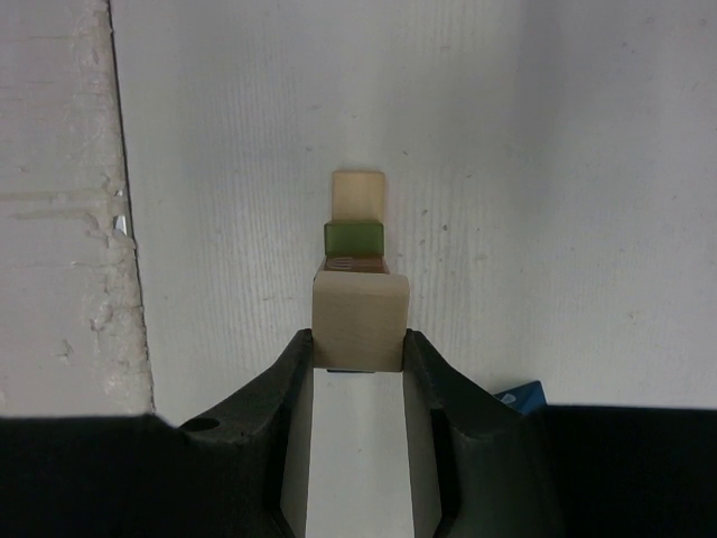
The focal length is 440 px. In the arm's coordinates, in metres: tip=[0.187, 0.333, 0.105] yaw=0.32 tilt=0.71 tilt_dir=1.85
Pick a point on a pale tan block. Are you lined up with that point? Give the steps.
Pale tan block: pixel (360, 308)
Where the gripper would land, going straight down: (363, 329)
Error right in the picture ≈ -0.001 m
Error up in the picture ≈ 0.011 m
Picture right, in the arm's axes = (cos(yaw), sin(yaw)) = (cos(0.32), sin(0.32)) = (0.949, 0.315)
Picture up, in the arm's axes = (-sin(yaw), cos(yaw)) = (-0.315, 0.949)
Move = error right × picture right + error up × picture up = -0.001 × (0.949, 0.315) + 0.011 × (-0.315, 0.949) = (-0.004, 0.010) m
Goal = tip + move = (0.187, 0.333) + (-0.004, 0.010) = (0.183, 0.343) m
Distance to move = √((-0.004)² + 0.010²) = 0.011 m
Lined up (within 0.02 m)? 0.011 < 0.02, so yes
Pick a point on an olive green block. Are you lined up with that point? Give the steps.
Olive green block: pixel (347, 238)
Where the gripper would land, going straight down: (363, 329)
Error right in the picture ≈ -0.005 m
Error up in the picture ≈ 0.025 m
Picture right, in the arm's axes = (cos(yaw), sin(yaw)) = (cos(0.32), sin(0.32)) = (0.949, 0.315)
Picture up, in the arm's axes = (-sin(yaw), cos(yaw)) = (-0.315, 0.949)
Move = error right × picture right + error up × picture up = -0.005 × (0.949, 0.315) + 0.025 × (-0.315, 0.949) = (-0.013, 0.022) m
Goal = tip + move = (0.187, 0.333) + (-0.013, 0.022) = (0.174, 0.355) m
Distance to move = √((-0.013)² + 0.022²) = 0.026 m
Lined up (within 0.02 m)? 0.026 ≥ 0.02, so no
